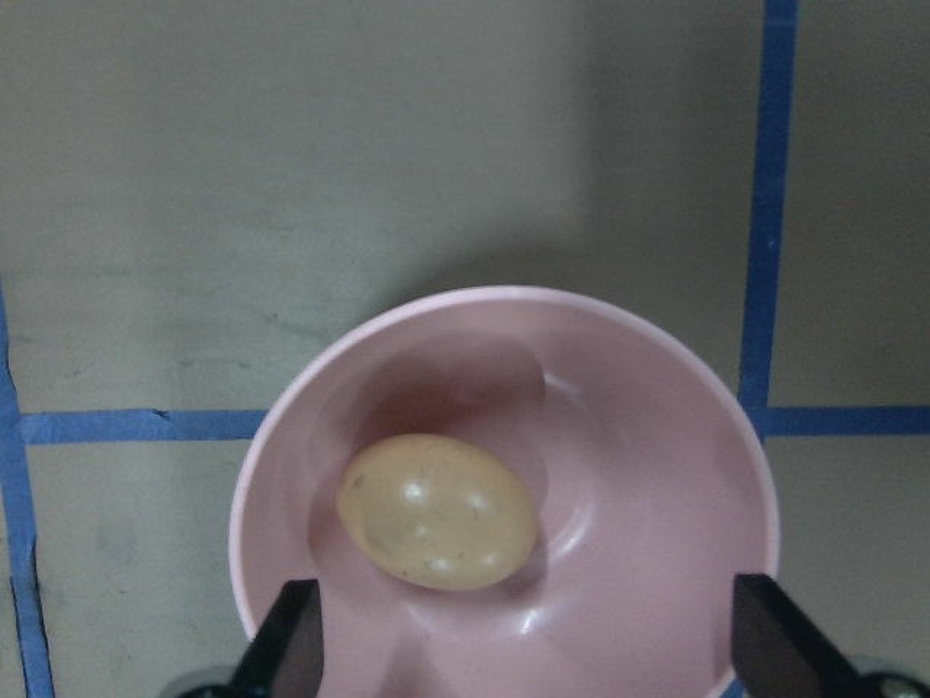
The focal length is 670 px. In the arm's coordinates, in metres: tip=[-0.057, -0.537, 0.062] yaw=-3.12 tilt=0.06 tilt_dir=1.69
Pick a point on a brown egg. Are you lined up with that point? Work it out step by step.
Brown egg: pixel (441, 515)
Where the gripper would land: (512, 540)
Gap right in the image ~ -0.020 m
Gap up in the image ~ 0.007 m
Image right, in the arm's axes = (cos(yaw), sin(yaw)) = (cos(-3.12), sin(-3.12)) = (-1.000, -0.022)
Image up, in the arm's axes = (-sin(yaw), cos(yaw)) = (0.022, -1.000)
Move = gap right * image right + gap up * image up = -0.020 * (-1.000, -0.022) + 0.007 * (0.022, -1.000) = (0.020, -0.007) m
Target = tip + move = (-0.057, -0.537) + (0.020, -0.007) = (-0.037, -0.544) m
Distance to move = sqrt(0.020**2 + (-0.007)**2) = 0.021 m
Lined up (within 0.02 m)? 0.021 >= 0.02, so no
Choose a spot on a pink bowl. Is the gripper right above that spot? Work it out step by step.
Pink bowl: pixel (634, 450)
Where the gripper would land: (512, 540)
Gap right in the image ~ 0.038 m
Gap up in the image ~ 0.020 m
Image right, in the arm's axes = (cos(yaw), sin(yaw)) = (cos(-3.12), sin(-3.12)) = (-1.000, -0.022)
Image up, in the arm's axes = (-sin(yaw), cos(yaw)) = (0.022, -1.000)
Move = gap right * image right + gap up * image up = 0.038 * (-1.000, -0.022) + 0.020 * (0.022, -1.000) = (-0.038, -0.021) m
Target = tip + move = (-0.057, -0.537) + (-0.038, -0.021) = (-0.095, -0.558) m
Distance to move = sqrt((-0.038)**2 + (-0.021)**2) = 0.043 m
Lined up (within 0.02 m)? 0.043 >= 0.02, so no
